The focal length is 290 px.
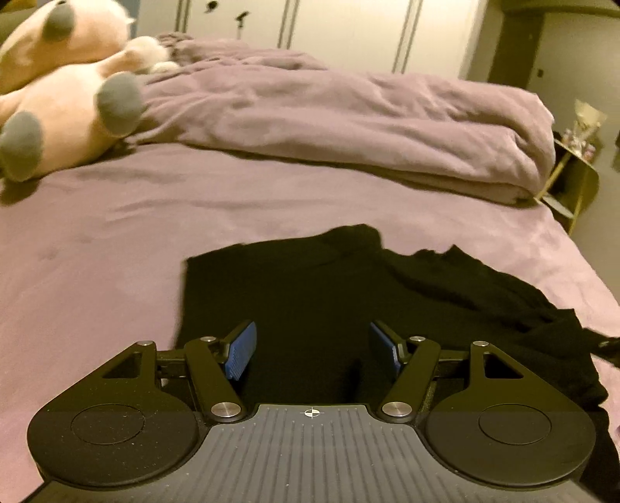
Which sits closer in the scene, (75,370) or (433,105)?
(75,370)

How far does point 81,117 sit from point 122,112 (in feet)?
0.299

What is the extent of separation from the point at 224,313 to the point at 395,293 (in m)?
0.152

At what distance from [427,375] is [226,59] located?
81.3 centimetres

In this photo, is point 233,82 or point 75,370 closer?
point 75,370

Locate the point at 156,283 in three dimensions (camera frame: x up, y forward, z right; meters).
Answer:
(-0.025, 0.235, -0.139)

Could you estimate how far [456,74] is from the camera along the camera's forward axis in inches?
61.81

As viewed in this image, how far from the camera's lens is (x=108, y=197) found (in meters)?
0.316

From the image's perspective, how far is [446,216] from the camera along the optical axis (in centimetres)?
42.7

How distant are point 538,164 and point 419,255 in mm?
477

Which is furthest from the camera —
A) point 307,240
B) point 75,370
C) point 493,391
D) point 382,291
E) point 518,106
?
point 518,106

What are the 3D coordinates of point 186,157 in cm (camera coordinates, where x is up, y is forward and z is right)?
(16.5, 43.2, -20.6)

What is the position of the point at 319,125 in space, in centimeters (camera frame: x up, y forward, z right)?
(23.3, 47.7, 1.6)

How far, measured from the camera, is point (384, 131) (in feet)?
1.646

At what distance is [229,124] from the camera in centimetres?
46.4

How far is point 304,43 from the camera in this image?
156.0cm

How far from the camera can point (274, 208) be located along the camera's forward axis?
34.7 cm

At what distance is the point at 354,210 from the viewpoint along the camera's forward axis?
38.2 centimetres

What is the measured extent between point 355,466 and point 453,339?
0.717 feet

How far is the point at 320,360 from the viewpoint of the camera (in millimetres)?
194

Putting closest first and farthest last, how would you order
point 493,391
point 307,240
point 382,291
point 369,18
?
point 493,391 < point 382,291 < point 307,240 < point 369,18

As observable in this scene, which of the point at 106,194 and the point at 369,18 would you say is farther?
the point at 369,18

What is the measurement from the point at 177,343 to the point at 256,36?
2.064 metres
